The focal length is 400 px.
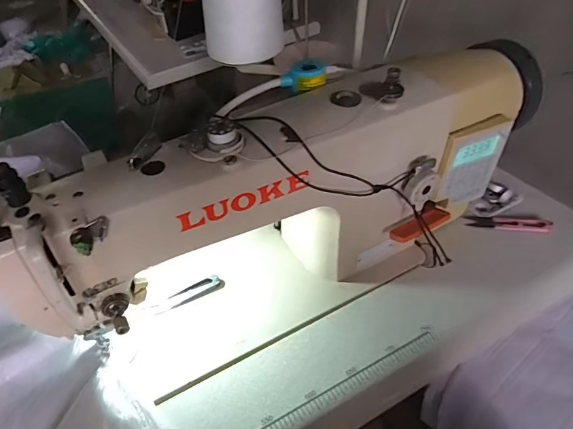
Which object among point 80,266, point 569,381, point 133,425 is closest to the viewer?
point 80,266

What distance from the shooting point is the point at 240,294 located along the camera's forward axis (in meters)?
0.506

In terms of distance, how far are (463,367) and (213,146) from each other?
0.531m

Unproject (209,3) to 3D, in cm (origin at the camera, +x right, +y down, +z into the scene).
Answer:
(-14.6, -39.4, 74.1)

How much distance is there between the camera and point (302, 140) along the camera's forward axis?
0.363 meters

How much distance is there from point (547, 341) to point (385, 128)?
0.490m

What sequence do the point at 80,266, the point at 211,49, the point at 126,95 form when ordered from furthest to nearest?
the point at 126,95 > the point at 211,49 > the point at 80,266

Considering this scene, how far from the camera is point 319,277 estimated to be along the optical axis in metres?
0.530

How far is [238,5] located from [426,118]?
48.5 centimetres

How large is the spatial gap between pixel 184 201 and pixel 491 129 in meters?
0.341

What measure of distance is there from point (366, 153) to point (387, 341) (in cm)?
21.2

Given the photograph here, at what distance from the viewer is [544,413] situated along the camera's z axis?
603 millimetres

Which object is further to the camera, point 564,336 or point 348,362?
point 564,336

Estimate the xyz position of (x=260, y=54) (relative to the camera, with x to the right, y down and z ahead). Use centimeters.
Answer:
(-5.4, -31.4, 79.4)

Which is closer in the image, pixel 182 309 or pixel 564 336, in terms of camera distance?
pixel 182 309

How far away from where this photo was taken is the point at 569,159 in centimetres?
102.7

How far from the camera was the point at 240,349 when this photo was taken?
17.90 inches

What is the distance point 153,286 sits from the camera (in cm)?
49.4

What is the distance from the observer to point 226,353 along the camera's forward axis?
450mm

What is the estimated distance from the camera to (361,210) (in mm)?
456

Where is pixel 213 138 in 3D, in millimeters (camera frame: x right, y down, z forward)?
(-65, -66, 345)

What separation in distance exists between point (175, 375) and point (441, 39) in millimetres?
888
